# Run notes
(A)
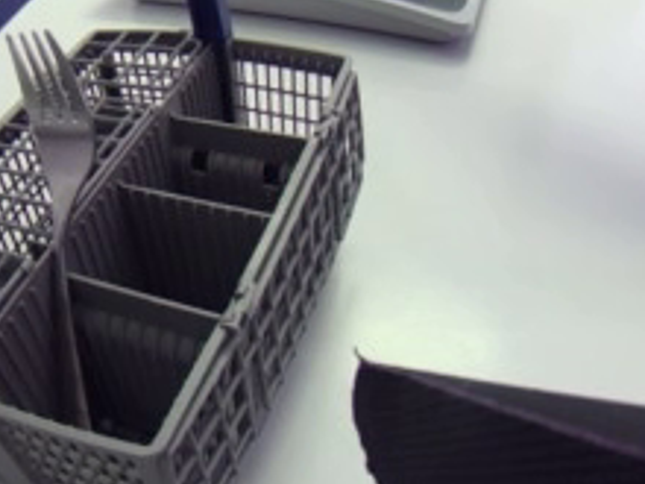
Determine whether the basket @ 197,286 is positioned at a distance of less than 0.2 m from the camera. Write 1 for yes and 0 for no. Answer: 0
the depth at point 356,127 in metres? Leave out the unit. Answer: 0.330
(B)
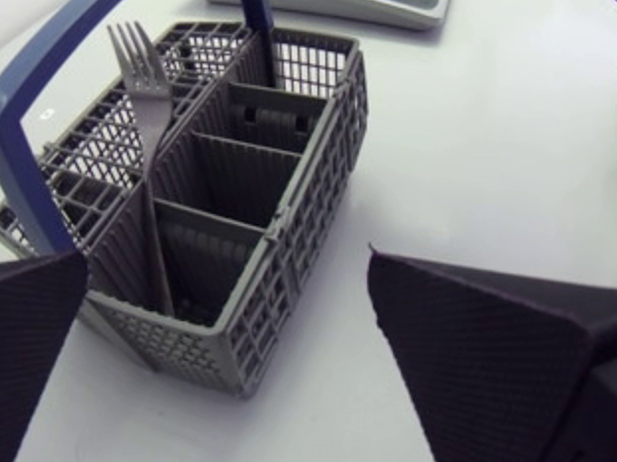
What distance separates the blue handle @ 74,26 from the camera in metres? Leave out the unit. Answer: 0.130
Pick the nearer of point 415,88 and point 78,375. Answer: point 78,375
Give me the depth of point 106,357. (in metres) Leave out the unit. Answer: 0.279
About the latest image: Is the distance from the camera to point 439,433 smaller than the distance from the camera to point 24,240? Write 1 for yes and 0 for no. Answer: 1
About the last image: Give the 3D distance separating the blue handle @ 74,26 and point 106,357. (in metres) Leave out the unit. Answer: 0.226
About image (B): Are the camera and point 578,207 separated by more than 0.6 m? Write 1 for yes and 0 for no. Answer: 0
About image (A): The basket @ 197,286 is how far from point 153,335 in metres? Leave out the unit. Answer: 0.059
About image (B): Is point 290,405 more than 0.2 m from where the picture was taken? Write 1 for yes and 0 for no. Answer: 1
